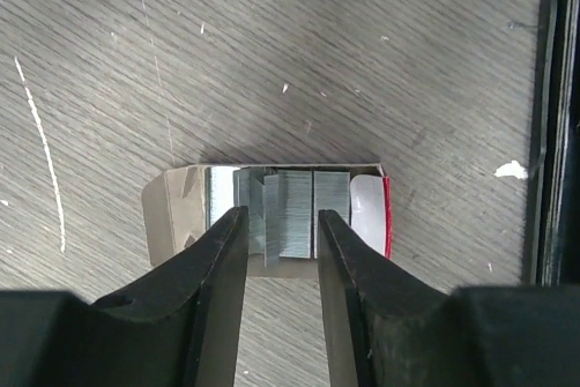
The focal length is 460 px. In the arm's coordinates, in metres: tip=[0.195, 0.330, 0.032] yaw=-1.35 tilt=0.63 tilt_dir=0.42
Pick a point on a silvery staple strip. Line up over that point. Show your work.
Silvery staple strip: at (296, 183)
Spot straight below the gripper: (288, 204)
Offset right in the image ≈ 0.003 m
Offset up in the image ≈ 0.009 m
Image right, in the arm's axes = (cos(yaw), sin(yaw)) = (cos(-1.35), sin(-1.35)) = (0.219, -0.976)
Image up, in the arm's axes = (-sin(yaw), cos(yaw)) = (0.976, 0.219)
Move = offset right · image right + offset up · image up = 0.003 · (0.219, -0.976) + 0.009 · (0.976, 0.219) = (0.009, -0.001) m
New position = tip + move = (0.195, 0.330) + (0.009, -0.001) = (0.204, 0.329) m
Distance to move = √(0.009² + (-0.001)²) = 0.009 m
Already lined up (within 0.02 m)? 0.009 < 0.02, so yes
